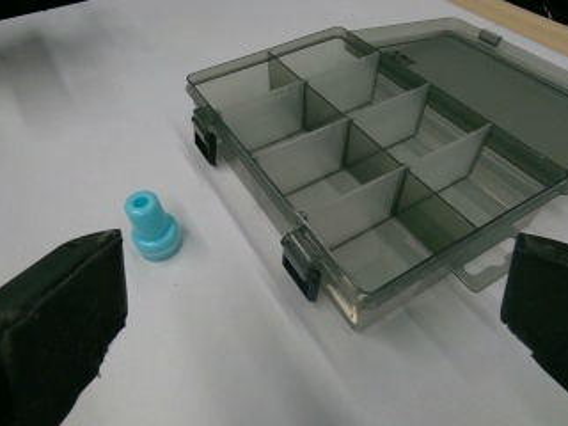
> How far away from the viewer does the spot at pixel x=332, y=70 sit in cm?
26.2
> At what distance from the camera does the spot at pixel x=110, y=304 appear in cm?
7.9
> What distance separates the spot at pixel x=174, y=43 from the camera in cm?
37.7
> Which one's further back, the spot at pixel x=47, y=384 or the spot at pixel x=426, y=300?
spot at pixel x=426, y=300
